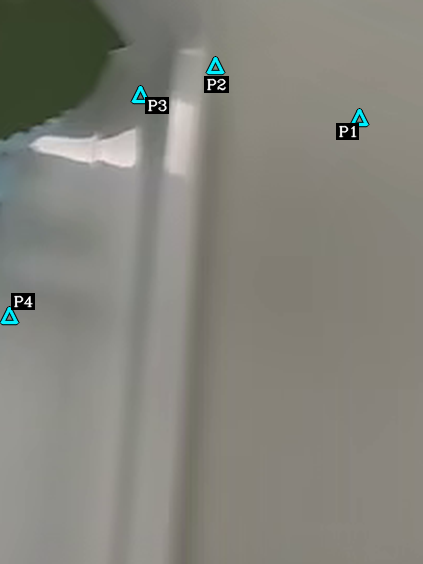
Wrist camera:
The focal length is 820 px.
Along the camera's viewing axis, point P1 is 13.3 inches out.
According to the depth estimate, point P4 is 11.4 inches from the camera.
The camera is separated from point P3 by 12.6 inches.
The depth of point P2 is 13.1 inches.
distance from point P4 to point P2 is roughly 5.1 inches
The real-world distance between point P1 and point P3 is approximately 3.6 inches.
